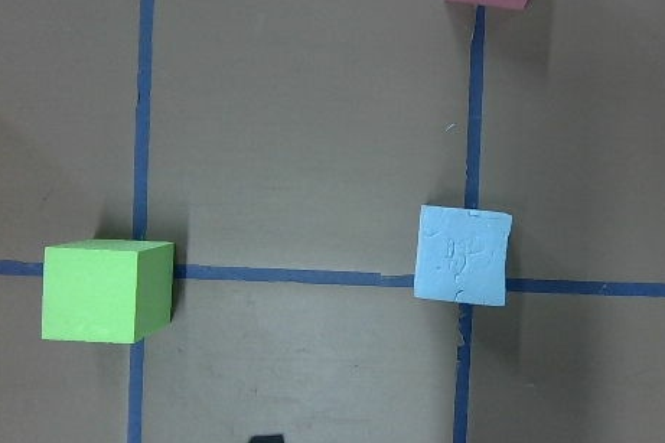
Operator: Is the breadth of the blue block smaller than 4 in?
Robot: yes
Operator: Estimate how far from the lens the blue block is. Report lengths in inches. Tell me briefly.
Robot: 16.9 in from the camera.
